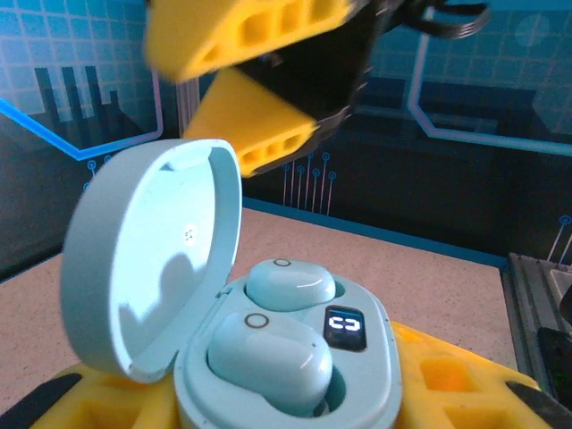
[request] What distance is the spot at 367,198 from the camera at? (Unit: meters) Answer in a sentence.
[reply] The camera is separated from the spot at 367,198 by 0.735 metres.
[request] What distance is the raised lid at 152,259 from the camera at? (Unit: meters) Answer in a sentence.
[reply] The camera is separated from the raised lid at 152,259 by 0.066 metres.
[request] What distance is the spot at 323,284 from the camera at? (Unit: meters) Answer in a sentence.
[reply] The camera is separated from the spot at 323,284 by 0.078 metres.
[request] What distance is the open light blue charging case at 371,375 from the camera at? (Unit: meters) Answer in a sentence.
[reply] The camera is separated from the open light blue charging case at 371,375 by 0.056 metres.
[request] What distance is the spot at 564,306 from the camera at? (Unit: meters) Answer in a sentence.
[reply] The camera is separated from the spot at 564,306 by 0.362 metres.
